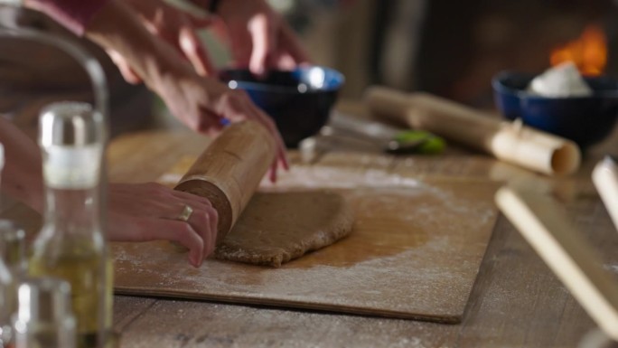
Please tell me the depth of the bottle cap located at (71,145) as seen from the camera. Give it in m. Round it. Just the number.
1.0
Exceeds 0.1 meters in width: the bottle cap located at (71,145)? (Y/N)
N
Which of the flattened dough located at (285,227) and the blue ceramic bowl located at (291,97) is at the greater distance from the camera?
blue ceramic bowl
